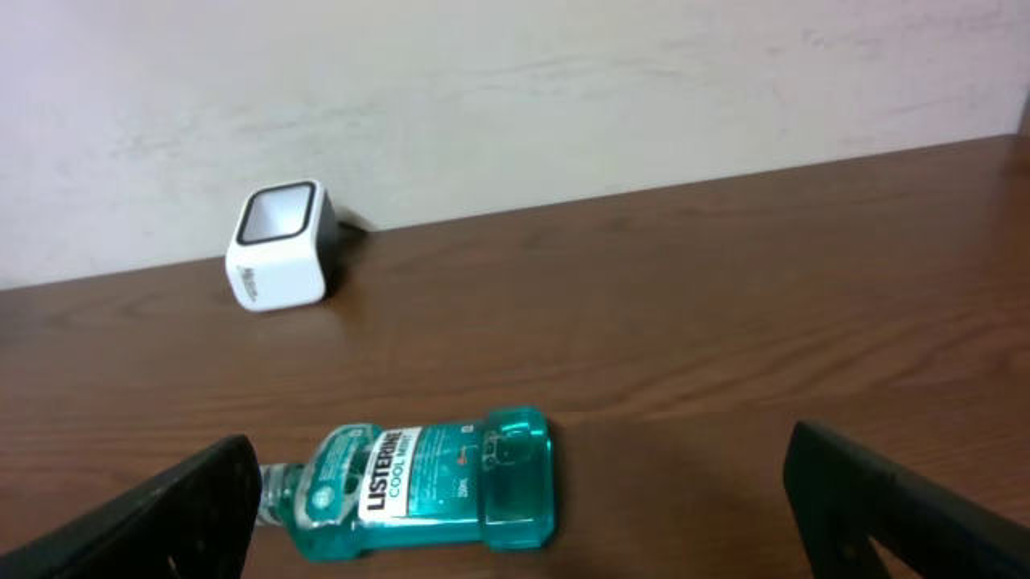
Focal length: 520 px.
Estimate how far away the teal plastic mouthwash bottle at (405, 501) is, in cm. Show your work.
Physical size ≈ 5.9 cm
Edge pixels: (401, 428), (408, 545)
Apparent size = √((408 - 401)² + (545 - 428)²) = 117 px
Depth = focal length · physical size / apparent size = 520 · 5.9 / 117 = 26.2 cm
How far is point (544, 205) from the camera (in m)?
0.60
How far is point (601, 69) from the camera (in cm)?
52.3
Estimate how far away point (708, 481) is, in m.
0.27
